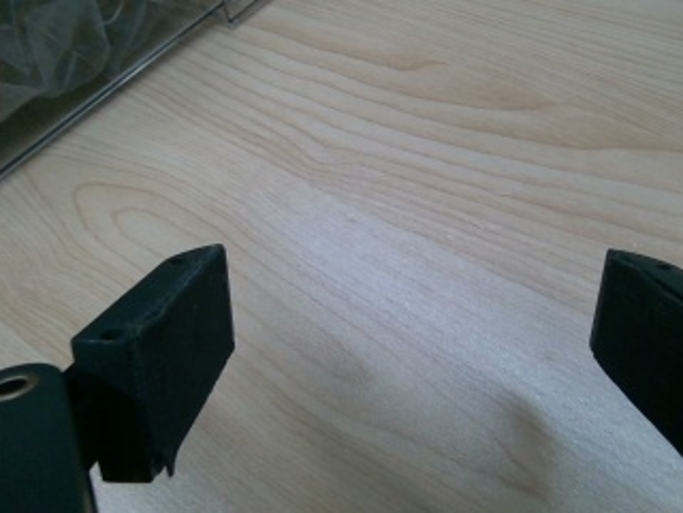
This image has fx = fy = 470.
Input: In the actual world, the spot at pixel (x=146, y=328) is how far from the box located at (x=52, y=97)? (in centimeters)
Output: About 15.2 centimetres
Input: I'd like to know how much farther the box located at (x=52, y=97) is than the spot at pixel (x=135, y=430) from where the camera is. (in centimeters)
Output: About 11.1 centimetres
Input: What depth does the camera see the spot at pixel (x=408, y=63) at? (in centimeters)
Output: About 19.6 centimetres
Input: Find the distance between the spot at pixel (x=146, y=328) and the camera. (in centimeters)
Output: About 6.6 centimetres
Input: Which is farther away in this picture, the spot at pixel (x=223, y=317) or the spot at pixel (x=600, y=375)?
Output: The spot at pixel (x=600, y=375)
